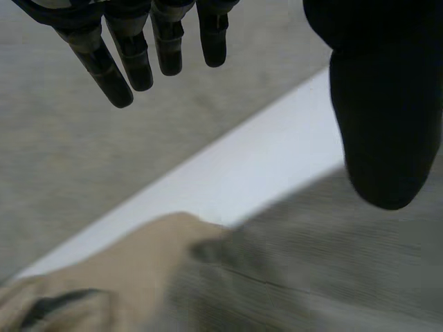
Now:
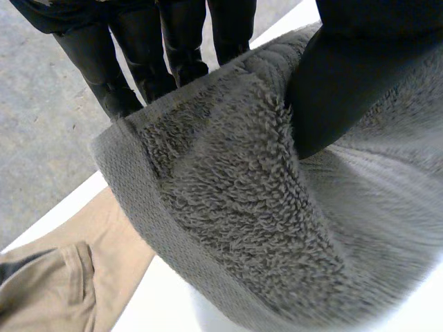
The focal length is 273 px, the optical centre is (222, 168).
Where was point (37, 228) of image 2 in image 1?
[69, 246]
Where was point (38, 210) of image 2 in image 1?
[73, 229]
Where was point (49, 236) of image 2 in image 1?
[80, 267]
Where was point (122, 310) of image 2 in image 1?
out of view
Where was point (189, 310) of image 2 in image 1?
out of view
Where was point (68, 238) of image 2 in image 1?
[96, 275]
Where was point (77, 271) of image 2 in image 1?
[101, 321]
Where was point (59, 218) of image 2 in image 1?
[90, 241]
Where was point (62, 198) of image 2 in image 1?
[95, 220]
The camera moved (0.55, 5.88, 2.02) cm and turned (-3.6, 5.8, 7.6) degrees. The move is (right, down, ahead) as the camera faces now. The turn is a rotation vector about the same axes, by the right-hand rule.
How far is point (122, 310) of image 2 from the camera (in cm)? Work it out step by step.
Same point in image 1: out of view, so can't triangulate
Estimated depth ≈ 22.6 cm
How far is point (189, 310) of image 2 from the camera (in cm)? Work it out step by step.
Same point in image 1: out of view, so can't triangulate
Estimated depth ≈ 20.4 cm
